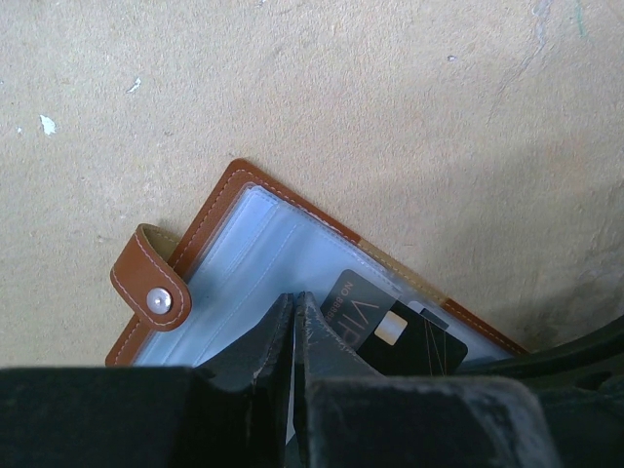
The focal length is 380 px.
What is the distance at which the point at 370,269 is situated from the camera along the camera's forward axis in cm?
14.7

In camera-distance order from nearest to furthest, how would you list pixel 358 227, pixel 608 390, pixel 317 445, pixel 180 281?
pixel 317 445
pixel 608 390
pixel 180 281
pixel 358 227

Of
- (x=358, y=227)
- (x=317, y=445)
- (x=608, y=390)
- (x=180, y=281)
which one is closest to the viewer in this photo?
(x=317, y=445)

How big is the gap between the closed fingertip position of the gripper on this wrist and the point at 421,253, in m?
0.054

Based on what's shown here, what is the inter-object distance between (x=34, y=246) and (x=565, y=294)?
0.721ft

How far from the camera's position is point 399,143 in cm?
14.5

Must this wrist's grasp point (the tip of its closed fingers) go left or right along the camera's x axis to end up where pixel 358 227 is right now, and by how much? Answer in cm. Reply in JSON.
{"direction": "right", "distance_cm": 2.5}

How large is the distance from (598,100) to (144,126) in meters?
0.172

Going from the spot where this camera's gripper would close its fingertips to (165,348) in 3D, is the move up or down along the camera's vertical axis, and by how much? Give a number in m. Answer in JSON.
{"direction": "down", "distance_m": 0.020}

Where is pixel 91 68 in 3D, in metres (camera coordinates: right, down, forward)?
(-0.082, -0.062, 0.137)

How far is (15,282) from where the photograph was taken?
153 mm

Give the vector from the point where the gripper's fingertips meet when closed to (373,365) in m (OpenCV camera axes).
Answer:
(0.031, 0.026, 0.002)

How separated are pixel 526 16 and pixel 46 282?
212 mm

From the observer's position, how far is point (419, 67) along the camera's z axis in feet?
0.457

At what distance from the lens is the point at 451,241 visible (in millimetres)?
153

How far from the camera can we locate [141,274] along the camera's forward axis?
13.1cm

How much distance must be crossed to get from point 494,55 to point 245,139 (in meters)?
0.098

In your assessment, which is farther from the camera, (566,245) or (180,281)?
(566,245)

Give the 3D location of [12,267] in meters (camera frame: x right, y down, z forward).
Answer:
(-0.124, 0.012, 0.152)

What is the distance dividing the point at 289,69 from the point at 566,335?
0.526 feet

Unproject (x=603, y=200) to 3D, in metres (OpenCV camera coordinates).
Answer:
(0.115, -0.015, 0.151)

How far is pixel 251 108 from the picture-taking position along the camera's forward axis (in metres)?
0.141

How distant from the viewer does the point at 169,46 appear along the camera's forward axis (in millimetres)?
136

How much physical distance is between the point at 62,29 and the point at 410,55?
0.412ft

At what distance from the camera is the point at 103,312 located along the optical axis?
15.7 centimetres

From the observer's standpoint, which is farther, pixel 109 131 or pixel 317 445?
pixel 109 131
